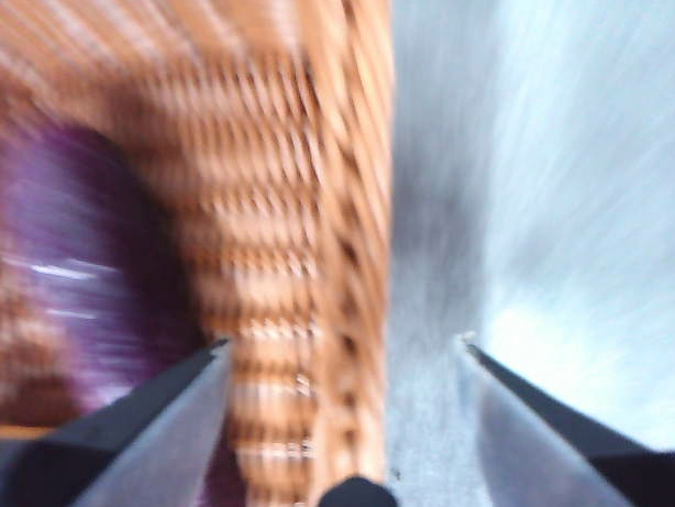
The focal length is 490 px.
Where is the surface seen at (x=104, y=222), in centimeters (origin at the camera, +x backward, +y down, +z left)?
(-15.4, -0.9, 7.1)

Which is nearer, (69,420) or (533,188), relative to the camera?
(533,188)

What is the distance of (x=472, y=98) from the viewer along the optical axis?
0.542 feet

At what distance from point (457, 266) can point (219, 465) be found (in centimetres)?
10.8

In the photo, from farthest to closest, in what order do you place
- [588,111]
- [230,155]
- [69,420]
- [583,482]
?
[69,420] → [230,155] → [588,111] → [583,482]

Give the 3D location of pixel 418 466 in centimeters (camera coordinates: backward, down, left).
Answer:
(-18.2, 7.9, -3.0)

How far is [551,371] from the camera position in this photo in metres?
0.17

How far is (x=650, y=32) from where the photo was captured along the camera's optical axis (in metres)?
0.15

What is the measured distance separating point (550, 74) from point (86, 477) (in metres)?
0.16

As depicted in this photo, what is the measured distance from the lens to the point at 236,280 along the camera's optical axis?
183 millimetres

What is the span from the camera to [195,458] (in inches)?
4.05

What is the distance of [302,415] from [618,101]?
0.489ft

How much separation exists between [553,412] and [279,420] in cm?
11.6

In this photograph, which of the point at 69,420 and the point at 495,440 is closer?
the point at 495,440

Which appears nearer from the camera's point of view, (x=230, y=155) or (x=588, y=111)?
(x=588, y=111)

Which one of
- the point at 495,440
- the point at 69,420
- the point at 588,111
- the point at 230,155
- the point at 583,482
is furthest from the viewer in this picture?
the point at 69,420

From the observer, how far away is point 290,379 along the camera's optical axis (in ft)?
0.60

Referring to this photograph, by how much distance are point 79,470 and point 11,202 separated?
12.6cm

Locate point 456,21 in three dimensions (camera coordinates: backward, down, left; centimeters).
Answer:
(-16.4, -7.7, -4.0)

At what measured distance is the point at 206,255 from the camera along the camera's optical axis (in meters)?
0.18

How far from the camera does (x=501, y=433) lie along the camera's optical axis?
10.2 centimetres

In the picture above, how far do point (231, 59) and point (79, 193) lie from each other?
0.07m

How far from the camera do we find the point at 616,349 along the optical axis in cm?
15.8
